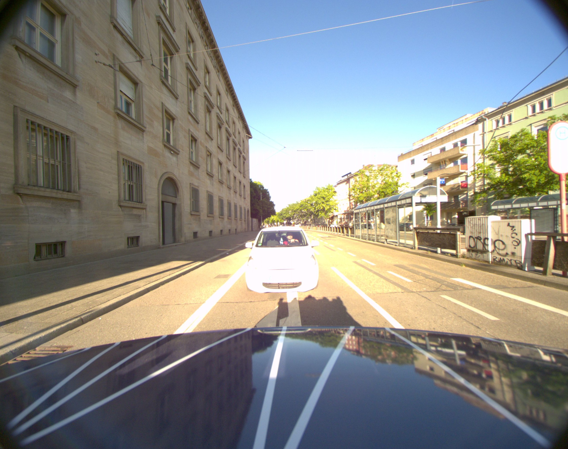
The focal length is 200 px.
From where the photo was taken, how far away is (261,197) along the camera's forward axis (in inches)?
2305

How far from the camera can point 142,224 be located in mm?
10383

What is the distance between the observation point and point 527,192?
2052cm

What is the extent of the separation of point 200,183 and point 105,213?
9628mm

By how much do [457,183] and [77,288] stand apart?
4103 cm

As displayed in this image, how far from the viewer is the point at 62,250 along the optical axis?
6.66m

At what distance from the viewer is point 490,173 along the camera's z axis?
21.8 metres

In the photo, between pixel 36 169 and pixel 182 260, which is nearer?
pixel 36 169

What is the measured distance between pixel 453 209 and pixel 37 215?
43444 millimetres

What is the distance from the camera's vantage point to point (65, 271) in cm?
667

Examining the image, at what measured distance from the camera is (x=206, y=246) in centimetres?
1433

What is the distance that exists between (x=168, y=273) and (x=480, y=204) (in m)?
39.0

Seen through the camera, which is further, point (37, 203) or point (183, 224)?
point (183, 224)

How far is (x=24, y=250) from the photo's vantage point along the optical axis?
5687 mm

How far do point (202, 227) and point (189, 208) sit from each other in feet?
8.85

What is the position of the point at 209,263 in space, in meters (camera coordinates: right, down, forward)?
(-3.37, 1.63, 8.91)

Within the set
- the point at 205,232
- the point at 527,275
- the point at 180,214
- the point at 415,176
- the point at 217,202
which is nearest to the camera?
the point at 527,275

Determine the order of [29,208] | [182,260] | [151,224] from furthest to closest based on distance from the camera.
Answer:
[151,224], [182,260], [29,208]

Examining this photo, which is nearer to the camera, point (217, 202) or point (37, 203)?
point (37, 203)

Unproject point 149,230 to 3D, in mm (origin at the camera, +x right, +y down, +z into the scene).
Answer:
(-7374, 195, 10816)

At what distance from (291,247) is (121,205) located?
8418 mm

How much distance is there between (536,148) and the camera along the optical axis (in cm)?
1867

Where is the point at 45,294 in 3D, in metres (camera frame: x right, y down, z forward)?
(-5.61, 1.59, 4.66)
